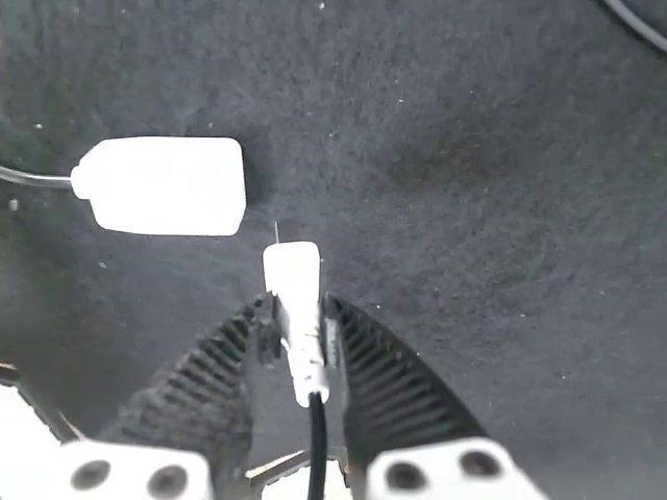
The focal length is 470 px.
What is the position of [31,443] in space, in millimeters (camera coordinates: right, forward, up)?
(-152, 243, -103)

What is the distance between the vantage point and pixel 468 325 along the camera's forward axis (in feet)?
0.663

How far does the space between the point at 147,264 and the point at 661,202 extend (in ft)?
0.637

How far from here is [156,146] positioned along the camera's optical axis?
15.3 cm

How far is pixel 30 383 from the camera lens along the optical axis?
0.775ft

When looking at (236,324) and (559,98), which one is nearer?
(236,324)

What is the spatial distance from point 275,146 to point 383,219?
4.7cm

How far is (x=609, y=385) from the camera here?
218mm

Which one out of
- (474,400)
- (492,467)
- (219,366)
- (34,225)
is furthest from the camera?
(474,400)

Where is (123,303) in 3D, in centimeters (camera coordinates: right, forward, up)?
(-8.8, 20.5, -2.7)

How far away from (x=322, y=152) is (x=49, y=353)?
16.6 cm

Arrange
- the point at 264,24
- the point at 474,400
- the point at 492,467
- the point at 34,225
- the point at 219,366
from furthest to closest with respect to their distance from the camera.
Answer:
the point at 474,400 → the point at 34,225 → the point at 264,24 → the point at 219,366 → the point at 492,467

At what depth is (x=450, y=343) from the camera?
208mm

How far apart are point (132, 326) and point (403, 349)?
0.488ft

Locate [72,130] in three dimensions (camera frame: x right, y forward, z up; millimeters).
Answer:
(-88, 164, 38)

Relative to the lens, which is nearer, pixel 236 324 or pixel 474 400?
pixel 236 324

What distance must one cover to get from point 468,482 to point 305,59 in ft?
0.402

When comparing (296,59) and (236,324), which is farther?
(296,59)

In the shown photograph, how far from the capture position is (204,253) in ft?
0.619

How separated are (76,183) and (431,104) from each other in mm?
120

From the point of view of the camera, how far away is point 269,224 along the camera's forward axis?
180 mm

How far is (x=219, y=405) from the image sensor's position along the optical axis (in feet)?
0.292

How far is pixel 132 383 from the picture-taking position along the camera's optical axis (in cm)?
23.4
